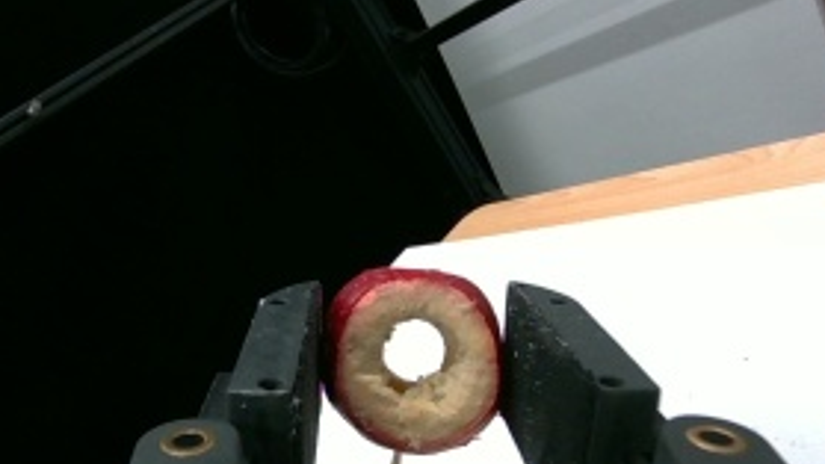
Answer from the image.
how wide would u say the red hollowed strawberry slice at column 418, row 418 is
Report lengths in cm. Number only. 2.3
